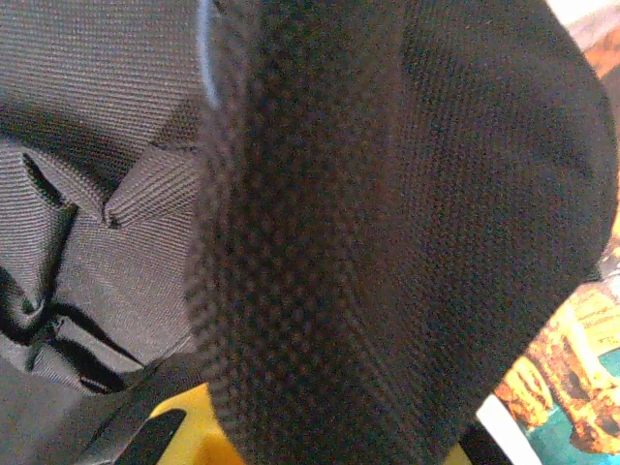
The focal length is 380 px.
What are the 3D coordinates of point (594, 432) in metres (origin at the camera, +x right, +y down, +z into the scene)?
(0.125, 0.088, 0.165)

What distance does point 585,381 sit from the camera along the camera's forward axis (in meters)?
0.163

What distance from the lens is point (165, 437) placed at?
0.185 feet

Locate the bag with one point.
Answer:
(387, 242)

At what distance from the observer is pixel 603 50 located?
0.458 feet

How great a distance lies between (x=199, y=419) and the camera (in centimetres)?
6.1

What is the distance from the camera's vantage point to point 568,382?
0.545 ft

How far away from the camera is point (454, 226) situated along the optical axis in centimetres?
6.7

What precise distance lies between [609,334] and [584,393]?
3.0 cm

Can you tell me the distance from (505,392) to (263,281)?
18.1 cm

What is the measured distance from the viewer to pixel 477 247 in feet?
0.218

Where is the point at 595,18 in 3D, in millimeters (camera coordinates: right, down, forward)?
(106, -79, 140)

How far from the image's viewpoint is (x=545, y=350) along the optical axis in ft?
0.547
